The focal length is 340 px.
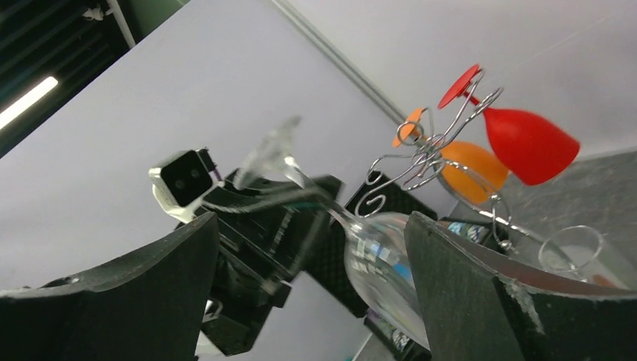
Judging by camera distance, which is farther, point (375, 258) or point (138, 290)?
point (375, 258)

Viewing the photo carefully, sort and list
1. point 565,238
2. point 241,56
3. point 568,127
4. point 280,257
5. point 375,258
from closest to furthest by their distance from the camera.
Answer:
1. point 375,258
2. point 280,257
3. point 565,238
4. point 568,127
5. point 241,56

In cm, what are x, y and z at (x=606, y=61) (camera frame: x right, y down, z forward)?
(47.1, -19.5, 55.1)

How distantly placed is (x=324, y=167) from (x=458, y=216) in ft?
1.263

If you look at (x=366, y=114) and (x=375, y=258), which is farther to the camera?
(x=366, y=114)

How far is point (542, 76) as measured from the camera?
640 millimetres

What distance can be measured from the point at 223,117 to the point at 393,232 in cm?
75.8

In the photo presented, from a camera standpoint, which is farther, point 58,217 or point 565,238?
point 58,217

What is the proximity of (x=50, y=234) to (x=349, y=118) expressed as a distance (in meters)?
0.794

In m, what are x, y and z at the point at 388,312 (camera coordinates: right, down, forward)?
(0.045, 0.086, 0.219)

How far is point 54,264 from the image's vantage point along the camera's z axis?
747 mm

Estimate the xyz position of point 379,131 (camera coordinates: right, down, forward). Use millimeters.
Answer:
(182, -145, 1004)

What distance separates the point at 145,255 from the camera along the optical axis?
0.094 metres

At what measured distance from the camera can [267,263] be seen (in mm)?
268

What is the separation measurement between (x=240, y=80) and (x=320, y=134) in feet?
0.853

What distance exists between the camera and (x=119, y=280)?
7.6 centimetres

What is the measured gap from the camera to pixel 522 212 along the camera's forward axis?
716mm

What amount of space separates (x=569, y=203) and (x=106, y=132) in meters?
1.012

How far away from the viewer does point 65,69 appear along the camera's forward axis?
2301 mm

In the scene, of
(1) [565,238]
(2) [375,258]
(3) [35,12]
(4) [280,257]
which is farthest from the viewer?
(3) [35,12]

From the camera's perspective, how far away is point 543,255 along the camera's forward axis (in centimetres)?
32.8

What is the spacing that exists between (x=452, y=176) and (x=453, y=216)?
43.0 centimetres

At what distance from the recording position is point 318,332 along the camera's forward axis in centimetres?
88.9
